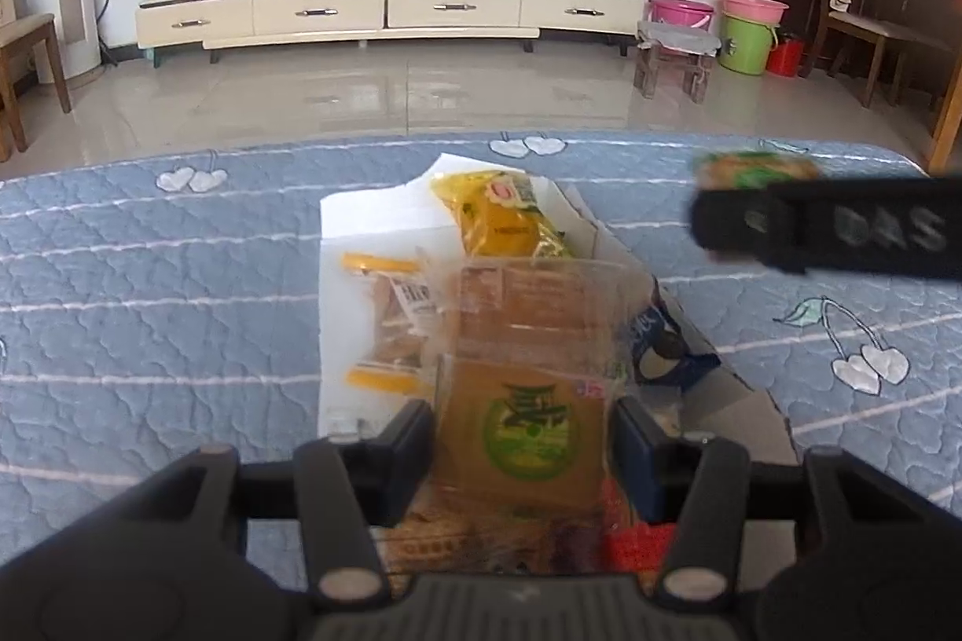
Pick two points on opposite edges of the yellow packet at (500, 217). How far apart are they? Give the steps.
Physical span ≈ 4.5 cm
Edges: (460, 239), (536, 198)
Span in the image = √((536 − 460)² + (239 − 198)²) = 86 px
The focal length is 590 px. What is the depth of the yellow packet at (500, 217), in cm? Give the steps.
Depth = focal length × physical span / span in the image = 590 × 4.5 / 86 = 30.9 cm
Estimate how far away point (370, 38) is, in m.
2.255
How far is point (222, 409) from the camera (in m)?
0.250
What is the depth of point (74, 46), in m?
1.957
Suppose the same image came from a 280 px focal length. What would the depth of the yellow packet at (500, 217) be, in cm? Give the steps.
Depth = focal length × physical span / span in the image = 280 × 4.5 / 86 = 14.7 cm
